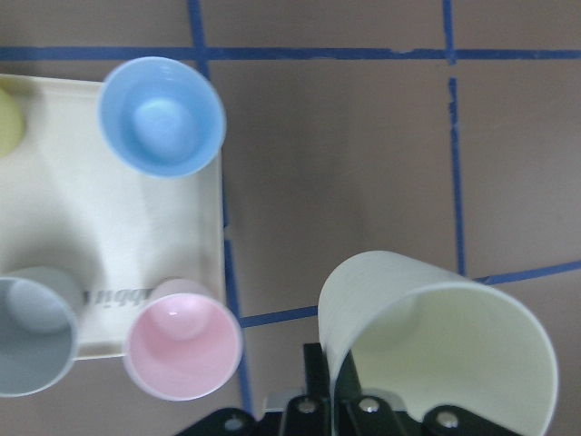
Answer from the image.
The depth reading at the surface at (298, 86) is 14.6 in.
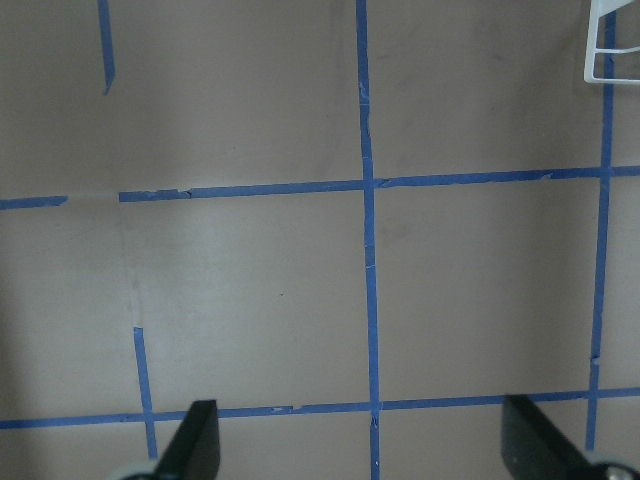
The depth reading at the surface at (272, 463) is 20.3 in.
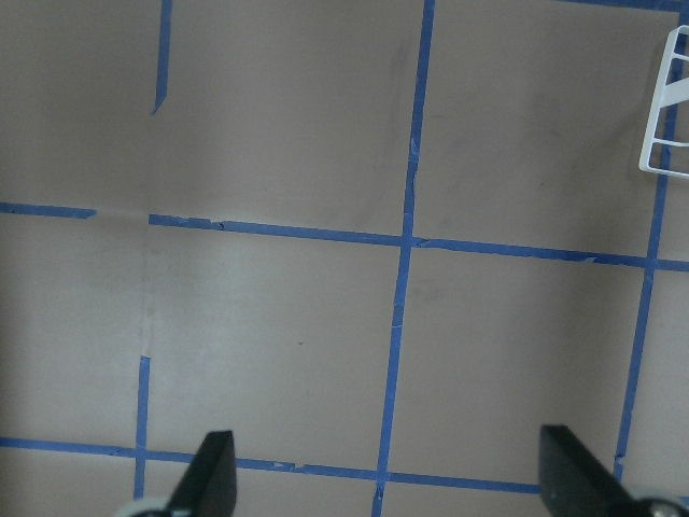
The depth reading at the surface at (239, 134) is 18.7 in.
